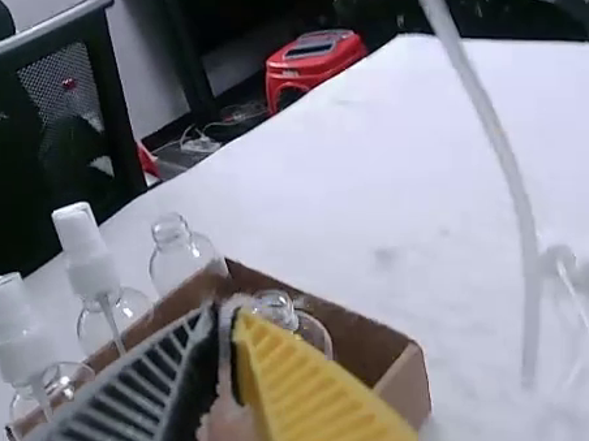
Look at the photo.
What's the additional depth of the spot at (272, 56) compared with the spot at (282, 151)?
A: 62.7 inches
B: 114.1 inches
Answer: A
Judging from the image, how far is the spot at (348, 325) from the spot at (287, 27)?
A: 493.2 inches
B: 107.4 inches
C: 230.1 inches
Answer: B
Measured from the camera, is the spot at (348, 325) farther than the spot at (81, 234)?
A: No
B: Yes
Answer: B
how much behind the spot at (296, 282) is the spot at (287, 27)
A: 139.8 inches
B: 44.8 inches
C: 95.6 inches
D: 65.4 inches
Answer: C
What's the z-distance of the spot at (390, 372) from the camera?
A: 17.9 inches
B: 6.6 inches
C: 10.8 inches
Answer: C
